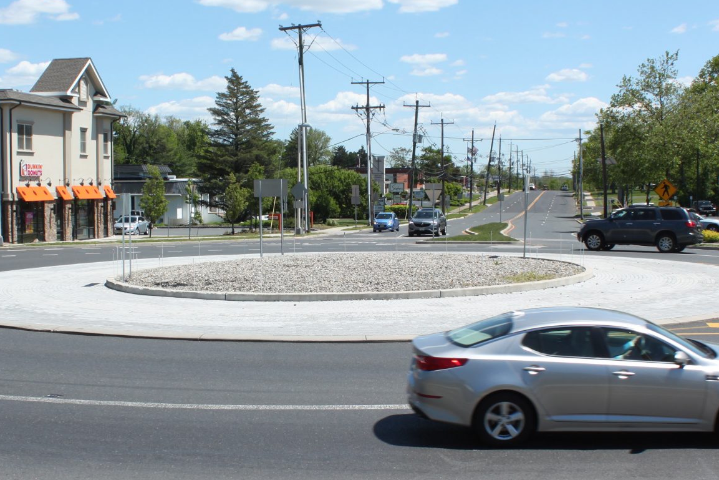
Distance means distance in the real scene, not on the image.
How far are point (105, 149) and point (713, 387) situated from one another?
60705 mm

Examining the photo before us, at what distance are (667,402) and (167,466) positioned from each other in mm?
5129

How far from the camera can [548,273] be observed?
26.4 meters

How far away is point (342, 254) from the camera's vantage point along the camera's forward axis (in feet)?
103

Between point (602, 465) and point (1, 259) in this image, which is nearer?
point (602, 465)

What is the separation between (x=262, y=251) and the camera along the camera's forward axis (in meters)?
39.0

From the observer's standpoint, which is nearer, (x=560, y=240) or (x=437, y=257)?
(x=437, y=257)

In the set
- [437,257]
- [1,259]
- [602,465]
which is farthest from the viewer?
[1,259]

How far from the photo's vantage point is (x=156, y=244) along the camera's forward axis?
5332 centimetres

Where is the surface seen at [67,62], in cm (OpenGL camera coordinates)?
(-1886, 1141, -6141)

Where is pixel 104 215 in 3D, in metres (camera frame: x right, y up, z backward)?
(-17.36, 1.68, -64.22)

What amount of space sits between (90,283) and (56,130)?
34.0m

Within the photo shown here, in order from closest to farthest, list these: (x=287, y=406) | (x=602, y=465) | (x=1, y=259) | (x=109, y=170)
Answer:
1. (x=602, y=465)
2. (x=287, y=406)
3. (x=1, y=259)
4. (x=109, y=170)

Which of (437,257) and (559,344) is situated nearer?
(559,344)

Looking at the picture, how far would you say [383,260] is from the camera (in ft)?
94.6

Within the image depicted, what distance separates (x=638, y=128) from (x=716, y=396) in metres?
74.6

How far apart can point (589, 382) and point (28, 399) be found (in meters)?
7.17

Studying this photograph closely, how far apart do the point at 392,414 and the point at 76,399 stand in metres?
4.20

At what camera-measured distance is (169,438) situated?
10.2 metres

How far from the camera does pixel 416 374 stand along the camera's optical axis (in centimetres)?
1018

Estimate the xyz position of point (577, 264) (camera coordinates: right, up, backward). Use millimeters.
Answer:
(6884, -786, -30206)

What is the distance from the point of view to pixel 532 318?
1040 centimetres

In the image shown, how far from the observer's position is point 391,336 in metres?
17.2
